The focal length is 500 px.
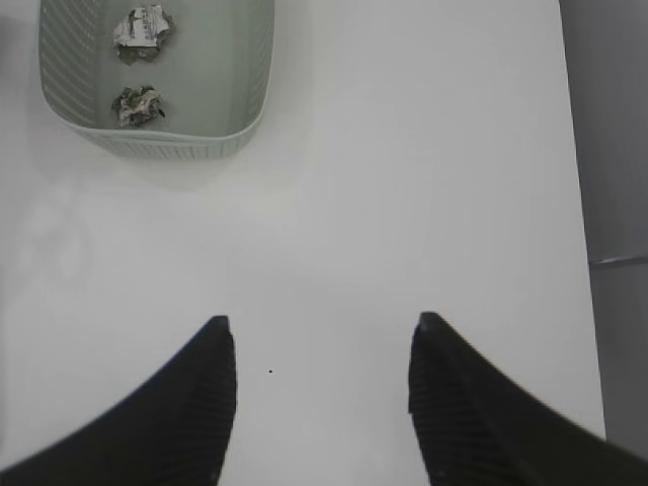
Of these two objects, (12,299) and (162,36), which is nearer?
(12,299)

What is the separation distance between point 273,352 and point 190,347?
1.069 ft

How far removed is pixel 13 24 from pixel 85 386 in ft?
1.003

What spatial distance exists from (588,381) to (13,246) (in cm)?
50.3

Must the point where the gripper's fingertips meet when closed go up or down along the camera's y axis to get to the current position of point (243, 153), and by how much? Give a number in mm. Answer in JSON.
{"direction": "up", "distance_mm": 87}

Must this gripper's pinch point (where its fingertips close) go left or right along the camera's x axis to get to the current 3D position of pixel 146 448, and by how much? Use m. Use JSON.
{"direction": "left", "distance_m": 0.023}

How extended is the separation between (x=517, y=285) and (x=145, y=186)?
34.1cm

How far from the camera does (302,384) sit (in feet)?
1.352

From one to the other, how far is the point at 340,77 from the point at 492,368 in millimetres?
406

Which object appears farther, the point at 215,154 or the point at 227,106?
the point at 227,106

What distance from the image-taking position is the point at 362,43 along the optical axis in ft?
1.549

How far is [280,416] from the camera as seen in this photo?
0.405 meters

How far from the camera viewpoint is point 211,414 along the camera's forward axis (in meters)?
0.093

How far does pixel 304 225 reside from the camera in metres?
0.434

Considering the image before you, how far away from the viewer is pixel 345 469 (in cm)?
40.7

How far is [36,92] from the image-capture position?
41.6 cm

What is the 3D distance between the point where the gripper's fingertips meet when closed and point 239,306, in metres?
0.304

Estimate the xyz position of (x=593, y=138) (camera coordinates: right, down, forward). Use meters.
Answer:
(0.326, -0.105, 0.611)

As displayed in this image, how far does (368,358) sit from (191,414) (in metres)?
0.358

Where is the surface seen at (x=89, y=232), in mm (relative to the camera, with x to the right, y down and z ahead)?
(-191, 7, 404)

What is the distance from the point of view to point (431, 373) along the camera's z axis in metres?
0.099

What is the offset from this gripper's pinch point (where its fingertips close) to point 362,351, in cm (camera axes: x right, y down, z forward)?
(3.3, 8.4, 30.4)

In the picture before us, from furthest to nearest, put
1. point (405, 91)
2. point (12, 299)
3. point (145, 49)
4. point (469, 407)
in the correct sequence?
point (405, 91) > point (145, 49) > point (12, 299) > point (469, 407)

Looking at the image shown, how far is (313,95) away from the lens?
0.455 meters

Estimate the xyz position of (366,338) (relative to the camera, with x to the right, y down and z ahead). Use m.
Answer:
(0.034, 0.099, 0.427)

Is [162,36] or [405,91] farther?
[405,91]

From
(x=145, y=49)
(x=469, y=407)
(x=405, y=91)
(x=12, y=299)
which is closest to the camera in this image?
(x=469, y=407)
